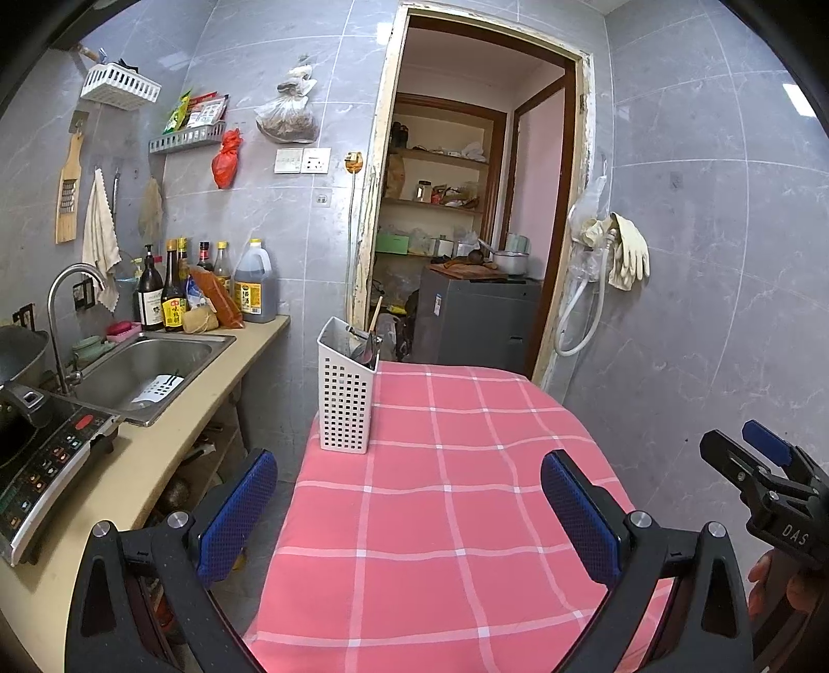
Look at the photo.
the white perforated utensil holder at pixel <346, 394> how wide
Just about 7.2 cm.

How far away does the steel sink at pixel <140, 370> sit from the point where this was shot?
Depth: 66.6 cm.

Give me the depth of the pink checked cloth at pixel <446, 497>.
It's roughly 37.3 cm from the lens.

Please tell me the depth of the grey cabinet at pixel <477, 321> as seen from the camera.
142.9 cm, roughly.

